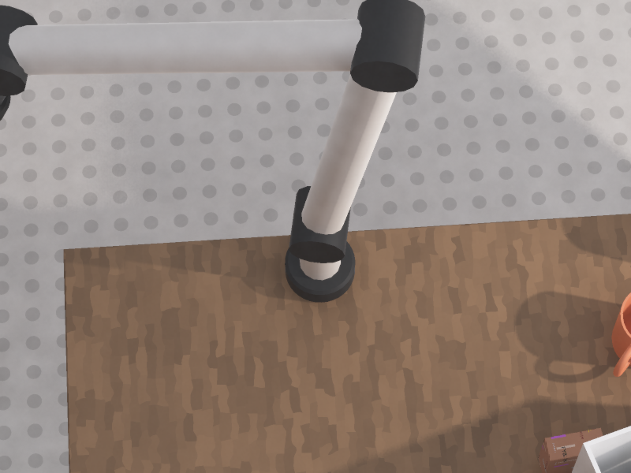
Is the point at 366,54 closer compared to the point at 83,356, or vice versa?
the point at 366,54

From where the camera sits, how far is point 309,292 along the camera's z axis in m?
2.758

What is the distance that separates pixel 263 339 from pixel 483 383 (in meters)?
0.285

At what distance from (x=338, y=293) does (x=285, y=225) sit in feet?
3.007

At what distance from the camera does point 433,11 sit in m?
3.840

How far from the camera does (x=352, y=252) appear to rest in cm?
277.9

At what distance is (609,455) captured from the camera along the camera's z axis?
256.2cm

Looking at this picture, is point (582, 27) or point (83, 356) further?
point (582, 27)

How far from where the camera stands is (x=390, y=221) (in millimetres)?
3684

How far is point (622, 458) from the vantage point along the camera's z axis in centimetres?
260.2

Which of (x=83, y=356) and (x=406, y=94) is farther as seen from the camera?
(x=406, y=94)

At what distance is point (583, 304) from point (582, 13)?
3.822 feet

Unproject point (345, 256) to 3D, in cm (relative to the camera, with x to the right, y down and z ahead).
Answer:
(3.9, 2.6, 277.4)

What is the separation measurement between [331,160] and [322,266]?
0.308 m

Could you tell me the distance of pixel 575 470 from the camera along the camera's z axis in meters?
2.572

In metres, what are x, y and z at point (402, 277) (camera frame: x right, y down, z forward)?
(0.113, 0.054, 2.800)

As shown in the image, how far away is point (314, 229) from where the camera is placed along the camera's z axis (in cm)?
261.5

